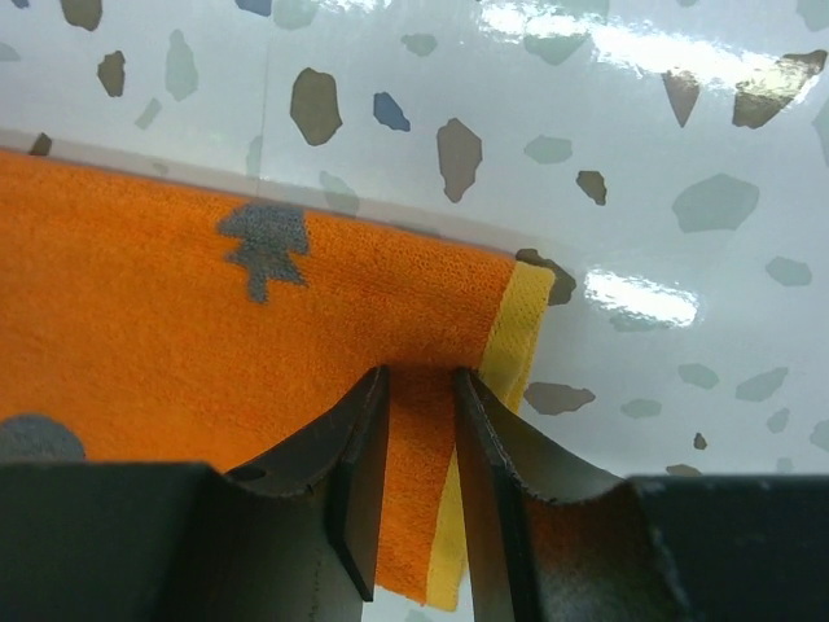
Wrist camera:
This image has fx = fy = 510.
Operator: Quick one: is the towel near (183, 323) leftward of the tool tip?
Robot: Yep
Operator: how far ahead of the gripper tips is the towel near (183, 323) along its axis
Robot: 1.9 centimetres
